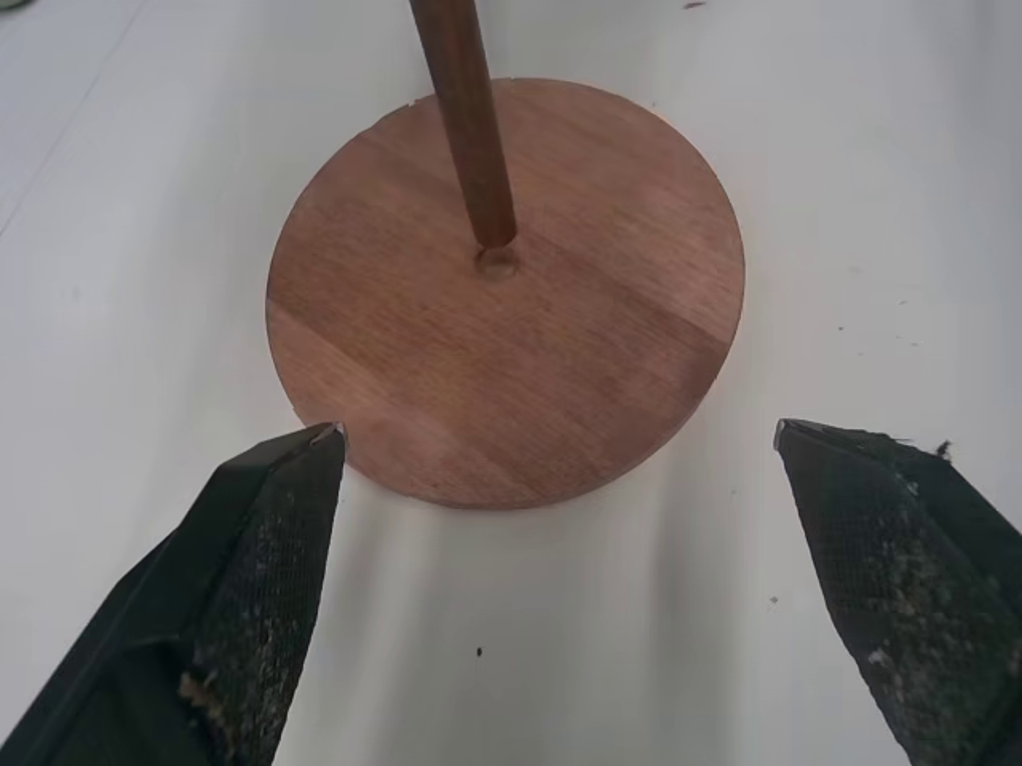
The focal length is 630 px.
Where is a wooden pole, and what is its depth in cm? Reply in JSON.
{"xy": [449, 23], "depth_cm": 11.1}
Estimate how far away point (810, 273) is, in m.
0.184
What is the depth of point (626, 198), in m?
0.190
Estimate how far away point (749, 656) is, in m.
0.144
